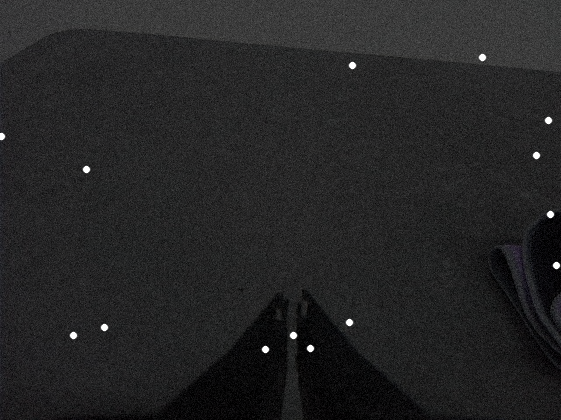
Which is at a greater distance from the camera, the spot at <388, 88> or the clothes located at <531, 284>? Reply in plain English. It's the spot at <388, 88>.
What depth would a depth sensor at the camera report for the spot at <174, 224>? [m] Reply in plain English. About 0.301 m from the camera.
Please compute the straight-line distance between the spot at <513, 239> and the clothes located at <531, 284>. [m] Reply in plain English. About 0.077 m apart.
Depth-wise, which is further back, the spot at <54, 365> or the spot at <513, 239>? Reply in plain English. My answer is the spot at <513, 239>.
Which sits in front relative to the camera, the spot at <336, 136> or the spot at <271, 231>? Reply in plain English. The nearer one is the spot at <271, 231>.
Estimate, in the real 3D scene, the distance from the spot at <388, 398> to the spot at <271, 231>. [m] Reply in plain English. approx 0.235 m
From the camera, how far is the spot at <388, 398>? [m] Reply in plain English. Estimated at 0.072 m.
